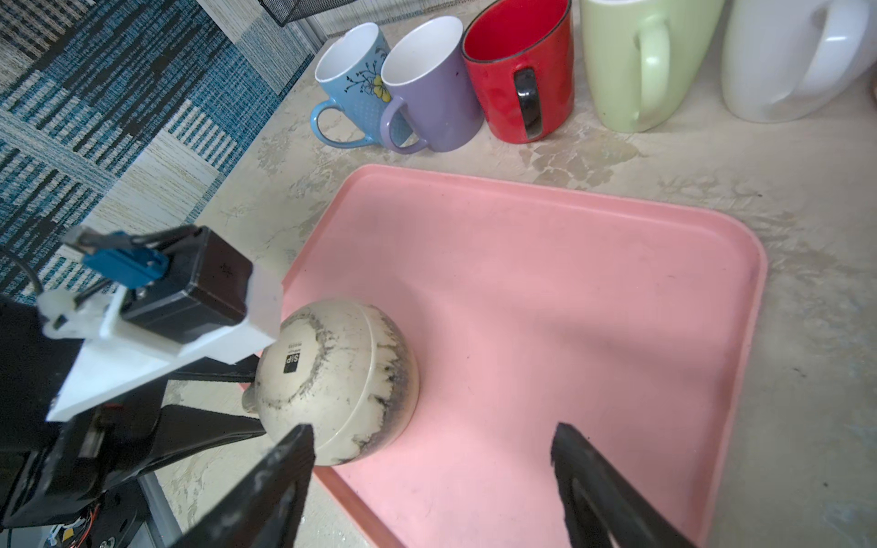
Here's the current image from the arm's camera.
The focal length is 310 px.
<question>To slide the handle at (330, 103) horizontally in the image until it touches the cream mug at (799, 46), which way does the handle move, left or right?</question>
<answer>right</answer>
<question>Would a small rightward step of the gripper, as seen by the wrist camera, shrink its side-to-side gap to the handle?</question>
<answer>no</answer>
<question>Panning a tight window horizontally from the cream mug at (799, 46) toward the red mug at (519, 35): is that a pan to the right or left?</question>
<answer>left</answer>
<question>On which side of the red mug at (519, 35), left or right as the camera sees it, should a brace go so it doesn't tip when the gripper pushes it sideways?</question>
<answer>right</answer>
